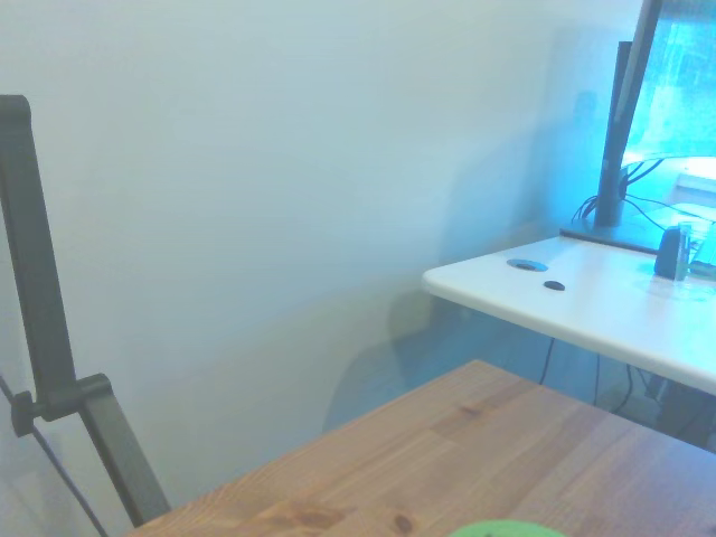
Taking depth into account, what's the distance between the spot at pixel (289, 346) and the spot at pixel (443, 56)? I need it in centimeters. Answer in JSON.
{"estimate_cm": 45}
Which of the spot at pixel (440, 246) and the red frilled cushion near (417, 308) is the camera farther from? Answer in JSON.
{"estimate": null}
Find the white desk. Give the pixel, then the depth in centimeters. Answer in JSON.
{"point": [582, 302], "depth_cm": 91}
